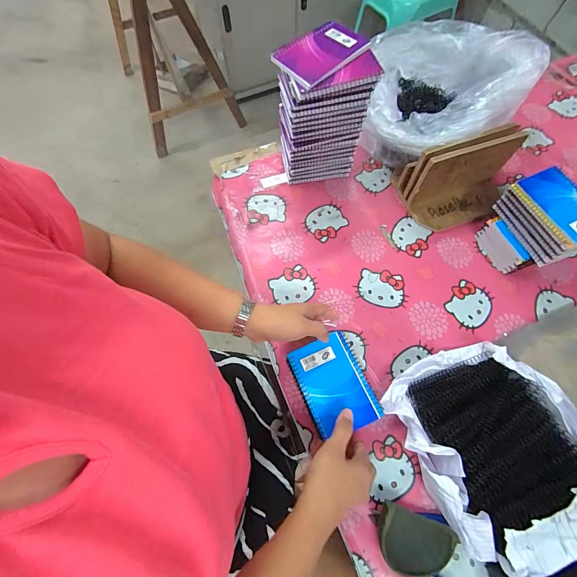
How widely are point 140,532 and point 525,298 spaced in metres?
0.627

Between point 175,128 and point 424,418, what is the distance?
1.789 m

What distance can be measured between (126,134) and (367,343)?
1794mm

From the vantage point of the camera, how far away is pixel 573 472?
1.251 feet

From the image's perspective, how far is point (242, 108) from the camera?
5.664 feet

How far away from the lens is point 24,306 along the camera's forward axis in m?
0.178

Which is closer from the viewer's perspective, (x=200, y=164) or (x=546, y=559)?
(x=546, y=559)

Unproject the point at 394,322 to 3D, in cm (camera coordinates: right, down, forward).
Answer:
(18.4, 5.9, 52.8)

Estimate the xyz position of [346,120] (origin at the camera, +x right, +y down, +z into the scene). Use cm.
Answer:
(9.9, -28.5, 51.4)

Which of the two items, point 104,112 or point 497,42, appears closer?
point 497,42

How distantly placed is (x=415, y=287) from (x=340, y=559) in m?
0.472

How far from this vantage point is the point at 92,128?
164.8 centimetres

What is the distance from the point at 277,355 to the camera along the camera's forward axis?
509 mm

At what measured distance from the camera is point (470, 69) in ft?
1.923

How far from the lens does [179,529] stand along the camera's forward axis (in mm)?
188

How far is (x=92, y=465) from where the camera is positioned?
173 mm

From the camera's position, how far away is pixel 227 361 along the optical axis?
1.809ft

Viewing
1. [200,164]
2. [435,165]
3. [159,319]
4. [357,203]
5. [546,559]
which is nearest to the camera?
[159,319]

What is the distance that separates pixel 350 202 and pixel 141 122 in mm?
1569

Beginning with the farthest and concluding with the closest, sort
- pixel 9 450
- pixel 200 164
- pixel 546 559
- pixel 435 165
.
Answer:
pixel 200 164 > pixel 435 165 > pixel 546 559 > pixel 9 450

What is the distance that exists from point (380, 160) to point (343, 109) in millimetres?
197

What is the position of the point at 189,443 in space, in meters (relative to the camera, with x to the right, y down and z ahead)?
(-0.074, 0.116, 0.228)

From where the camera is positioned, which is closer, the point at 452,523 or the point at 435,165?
the point at 452,523
